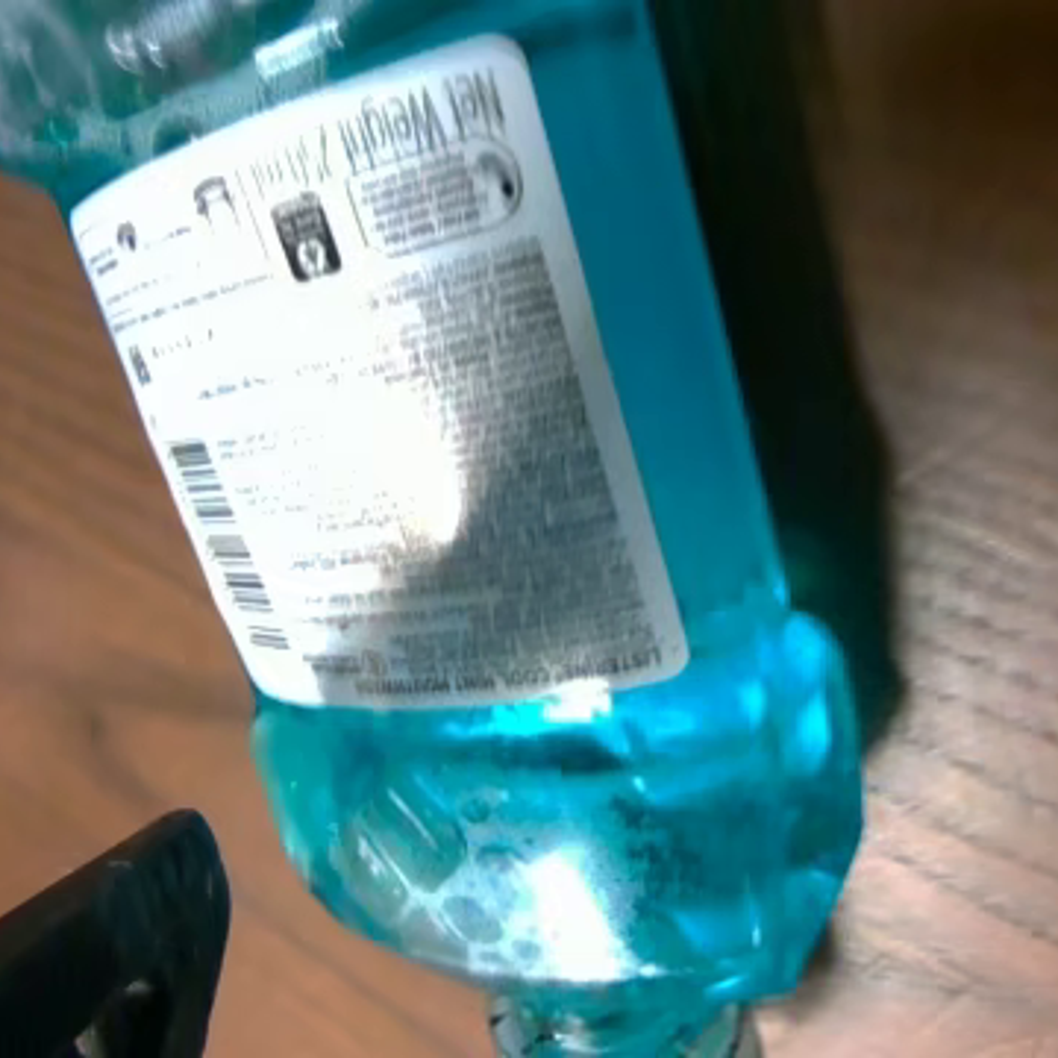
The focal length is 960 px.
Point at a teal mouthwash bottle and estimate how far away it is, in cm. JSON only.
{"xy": [365, 180], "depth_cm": 7.5}
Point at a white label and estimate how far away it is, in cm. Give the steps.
Pixel: (333, 254)
Edge pixels: (288, 106), (453, 703)
Size in the image = √((453 − 288)² + (703 − 106)²) = 619 px
Actual size ≈ 5.4 cm
Depth = focal length × actual size ÷ size in the image = 960 × 5.4 ÷ 619 = 8.4 cm
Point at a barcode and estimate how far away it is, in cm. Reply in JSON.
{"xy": [195, 465], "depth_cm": 9.3}
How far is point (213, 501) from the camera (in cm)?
9.4
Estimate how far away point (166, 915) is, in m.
0.090
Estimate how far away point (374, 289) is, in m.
0.078
